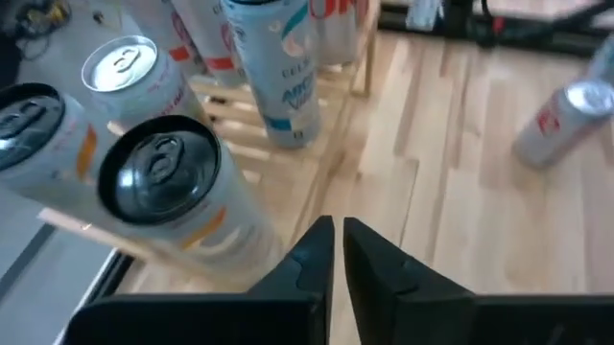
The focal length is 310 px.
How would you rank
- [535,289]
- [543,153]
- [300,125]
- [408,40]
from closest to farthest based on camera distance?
[300,125] → [535,289] → [543,153] → [408,40]

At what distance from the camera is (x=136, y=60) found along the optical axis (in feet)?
0.71

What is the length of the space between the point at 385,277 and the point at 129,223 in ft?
0.34

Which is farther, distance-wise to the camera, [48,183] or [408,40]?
[408,40]

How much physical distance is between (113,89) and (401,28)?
0.56 m

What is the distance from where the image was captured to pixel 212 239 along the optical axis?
0.553 ft

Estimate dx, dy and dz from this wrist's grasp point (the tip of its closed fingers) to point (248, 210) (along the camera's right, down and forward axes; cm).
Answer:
(-4.7, 0.2, 8.0)

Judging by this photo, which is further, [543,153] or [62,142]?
[543,153]

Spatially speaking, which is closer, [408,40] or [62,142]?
[62,142]

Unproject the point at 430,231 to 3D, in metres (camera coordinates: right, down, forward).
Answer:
(0.166, 0.077, 0.427)

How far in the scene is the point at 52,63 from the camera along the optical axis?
2042 mm

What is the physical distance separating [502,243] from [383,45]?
16.25 inches

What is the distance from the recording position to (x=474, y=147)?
48.2 centimetres

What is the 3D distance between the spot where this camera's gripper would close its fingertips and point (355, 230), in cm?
1.9

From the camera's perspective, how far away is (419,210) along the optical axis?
1.453ft

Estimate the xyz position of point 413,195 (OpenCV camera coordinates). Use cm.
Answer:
(15.1, 2.9, 45.5)

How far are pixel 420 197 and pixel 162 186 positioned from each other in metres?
0.39

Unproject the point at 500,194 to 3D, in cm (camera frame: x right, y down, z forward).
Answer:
(27.3, 2.7, 44.2)

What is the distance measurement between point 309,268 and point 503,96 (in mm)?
580

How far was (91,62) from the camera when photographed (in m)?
0.22

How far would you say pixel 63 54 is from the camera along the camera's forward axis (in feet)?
6.83

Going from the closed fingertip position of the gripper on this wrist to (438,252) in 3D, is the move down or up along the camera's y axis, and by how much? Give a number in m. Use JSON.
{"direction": "down", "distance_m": 0.084}

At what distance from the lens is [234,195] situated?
0.547 ft

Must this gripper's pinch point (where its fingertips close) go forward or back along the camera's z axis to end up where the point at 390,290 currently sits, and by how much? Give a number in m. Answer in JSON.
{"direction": "back", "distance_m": 0.050}

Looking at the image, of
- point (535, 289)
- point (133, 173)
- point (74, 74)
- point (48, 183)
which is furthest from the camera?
point (74, 74)

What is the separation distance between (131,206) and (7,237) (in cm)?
191.4

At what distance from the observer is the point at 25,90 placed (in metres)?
0.16
